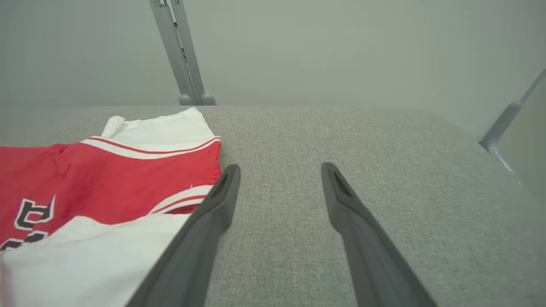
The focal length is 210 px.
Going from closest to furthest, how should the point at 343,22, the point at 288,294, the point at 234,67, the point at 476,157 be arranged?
the point at 288,294, the point at 476,157, the point at 343,22, the point at 234,67

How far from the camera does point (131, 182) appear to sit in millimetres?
191

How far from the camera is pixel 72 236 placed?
14.2cm

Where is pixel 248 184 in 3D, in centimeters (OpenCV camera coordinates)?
(-2.4, 3.1, 20.4)

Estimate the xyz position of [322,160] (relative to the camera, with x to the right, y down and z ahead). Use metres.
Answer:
(0.055, 0.008, 0.232)

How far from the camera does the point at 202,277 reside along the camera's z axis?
65 mm

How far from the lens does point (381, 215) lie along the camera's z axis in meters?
0.18

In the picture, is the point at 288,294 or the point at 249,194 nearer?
the point at 288,294

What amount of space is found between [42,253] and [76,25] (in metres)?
0.65

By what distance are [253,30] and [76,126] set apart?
0.42 metres

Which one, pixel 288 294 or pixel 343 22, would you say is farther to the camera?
pixel 343 22

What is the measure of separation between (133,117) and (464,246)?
1.349 feet

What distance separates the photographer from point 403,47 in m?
0.53

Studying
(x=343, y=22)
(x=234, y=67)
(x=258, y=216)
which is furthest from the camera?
(x=234, y=67)

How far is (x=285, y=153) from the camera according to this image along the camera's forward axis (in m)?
0.24

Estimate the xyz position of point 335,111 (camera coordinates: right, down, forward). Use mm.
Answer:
(99, -67, 335)

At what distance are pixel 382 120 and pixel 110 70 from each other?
71.3 cm

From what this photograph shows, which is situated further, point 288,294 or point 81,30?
point 81,30

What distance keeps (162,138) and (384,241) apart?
0.26m

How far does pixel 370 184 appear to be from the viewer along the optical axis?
20.8cm

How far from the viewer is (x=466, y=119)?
659mm

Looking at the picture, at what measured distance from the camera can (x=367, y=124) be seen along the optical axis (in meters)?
0.30

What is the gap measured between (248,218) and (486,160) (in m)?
0.29
